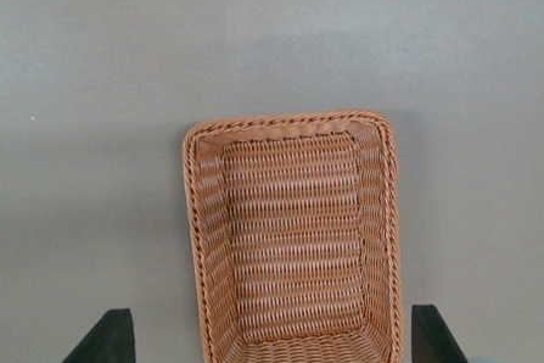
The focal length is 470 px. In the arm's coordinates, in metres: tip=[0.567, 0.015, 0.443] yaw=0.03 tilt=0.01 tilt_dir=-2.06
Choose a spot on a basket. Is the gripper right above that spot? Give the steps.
Basket: pixel (292, 193)
Spot straight below the gripper: (294, 147)
Error right in the image: about -0.004 m
Error up in the image: about -0.060 m
Image right, in the arm's axes = (cos(yaw), sin(yaw)) = (cos(0.03), sin(0.03)) = (1.000, 0.030)
Image up, in the arm's axes = (-sin(yaw), cos(yaw)) = (-0.030, 1.000)
Move = error right * image right + error up * image up = -0.004 * (1.000, 0.030) + (-0.060) * (-0.030, 1.000) = (-0.002, -0.060) m
Target = tip + move = (0.567, 0.015) + (-0.002, -0.060) = (0.565, -0.045) m
Length of the move = sqrt((-0.002)^2 + (-0.060)^2) = 0.060 m
Lined up (within 0.02 m)? 0.060 >= 0.02, so no
